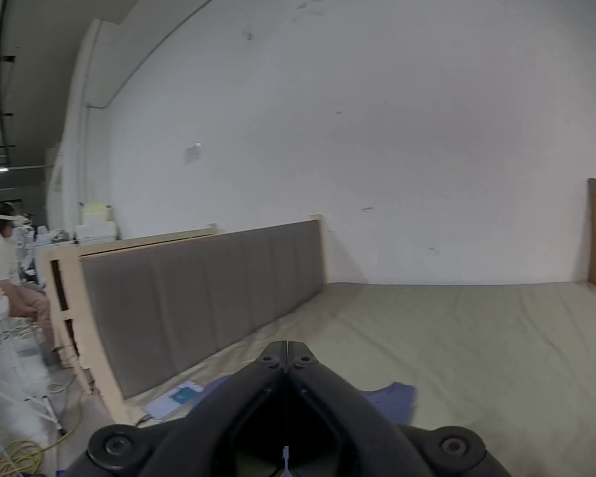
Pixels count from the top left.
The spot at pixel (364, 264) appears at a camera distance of 128 cm.
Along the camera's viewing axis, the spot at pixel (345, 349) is 65 cm out.
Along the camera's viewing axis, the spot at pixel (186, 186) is 193 cm out.
